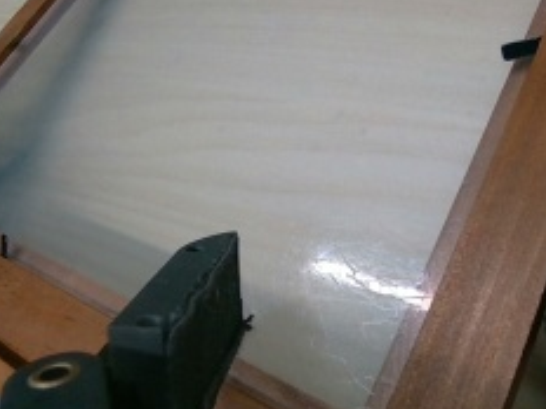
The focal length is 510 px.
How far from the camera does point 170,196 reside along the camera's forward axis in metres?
0.200

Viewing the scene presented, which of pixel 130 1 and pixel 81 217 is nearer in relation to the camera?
pixel 81 217

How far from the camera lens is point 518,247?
3.32 inches

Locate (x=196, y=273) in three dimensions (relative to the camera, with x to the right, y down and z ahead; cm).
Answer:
(-1.2, 1.1, 8.3)

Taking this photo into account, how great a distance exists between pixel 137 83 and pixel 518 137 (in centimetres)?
18.2

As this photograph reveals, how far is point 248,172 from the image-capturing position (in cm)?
18.2

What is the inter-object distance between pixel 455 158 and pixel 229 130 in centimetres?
8.8

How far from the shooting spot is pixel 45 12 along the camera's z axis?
254 millimetres

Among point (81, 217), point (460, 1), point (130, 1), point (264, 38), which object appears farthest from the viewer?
point (130, 1)

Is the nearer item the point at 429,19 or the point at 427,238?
the point at 427,238

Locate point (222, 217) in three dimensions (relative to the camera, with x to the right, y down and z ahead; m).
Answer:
(-0.017, 0.005, 0.181)

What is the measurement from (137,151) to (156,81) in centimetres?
3.3

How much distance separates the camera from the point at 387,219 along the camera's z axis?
0.145m

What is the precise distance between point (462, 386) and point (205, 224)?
0.397 ft

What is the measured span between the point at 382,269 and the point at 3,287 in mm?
104

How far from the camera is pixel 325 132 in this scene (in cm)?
16.9

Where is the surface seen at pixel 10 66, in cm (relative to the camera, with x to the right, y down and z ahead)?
(-11.2, -5.9, 24.5)

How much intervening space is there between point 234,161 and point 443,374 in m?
0.123

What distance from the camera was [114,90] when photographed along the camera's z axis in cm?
24.6

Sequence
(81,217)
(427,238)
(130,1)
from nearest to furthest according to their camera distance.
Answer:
(427,238) < (81,217) < (130,1)

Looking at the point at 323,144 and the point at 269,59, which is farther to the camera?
the point at 269,59

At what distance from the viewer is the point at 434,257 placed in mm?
133

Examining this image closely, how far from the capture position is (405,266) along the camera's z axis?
137 millimetres
